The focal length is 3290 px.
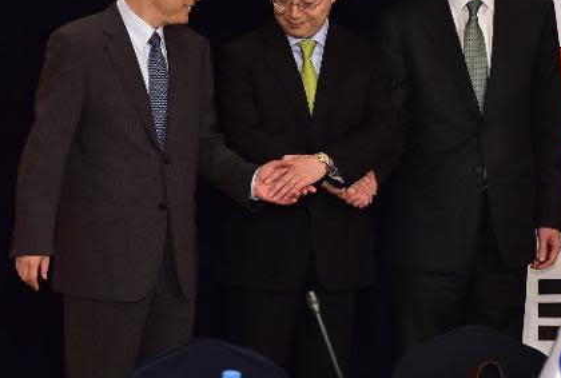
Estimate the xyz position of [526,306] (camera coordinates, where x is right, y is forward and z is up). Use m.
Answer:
(0.82, 10.95, -0.39)

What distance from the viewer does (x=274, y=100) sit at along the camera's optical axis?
391 inches

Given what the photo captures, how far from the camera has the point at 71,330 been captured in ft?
31.7

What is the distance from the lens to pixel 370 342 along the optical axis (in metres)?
11.6

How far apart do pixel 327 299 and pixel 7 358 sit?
164 cm

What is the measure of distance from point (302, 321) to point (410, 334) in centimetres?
34

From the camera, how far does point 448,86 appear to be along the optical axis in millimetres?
10084

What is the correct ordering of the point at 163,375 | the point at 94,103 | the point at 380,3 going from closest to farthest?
the point at 163,375
the point at 94,103
the point at 380,3

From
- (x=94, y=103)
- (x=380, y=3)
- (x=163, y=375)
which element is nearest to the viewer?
(x=163, y=375)

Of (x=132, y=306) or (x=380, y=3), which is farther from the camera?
(x=380, y=3)

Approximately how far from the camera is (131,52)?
31.4 ft

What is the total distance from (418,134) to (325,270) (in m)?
0.57

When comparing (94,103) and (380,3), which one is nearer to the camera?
(94,103)

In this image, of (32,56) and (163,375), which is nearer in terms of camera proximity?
(163,375)

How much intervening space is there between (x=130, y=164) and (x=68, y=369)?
2.16ft

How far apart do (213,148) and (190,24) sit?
1428mm

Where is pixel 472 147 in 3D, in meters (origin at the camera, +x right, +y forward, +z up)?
(0.59, 10.09, 0.13)

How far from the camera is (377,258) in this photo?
11.6 m

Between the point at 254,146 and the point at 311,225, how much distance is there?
0.30 m

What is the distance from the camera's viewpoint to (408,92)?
10163 mm

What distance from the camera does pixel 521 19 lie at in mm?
10153

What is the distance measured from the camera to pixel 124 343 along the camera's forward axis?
9519 millimetres

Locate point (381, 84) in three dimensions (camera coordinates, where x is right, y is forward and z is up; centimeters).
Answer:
(31, 1003, 32)
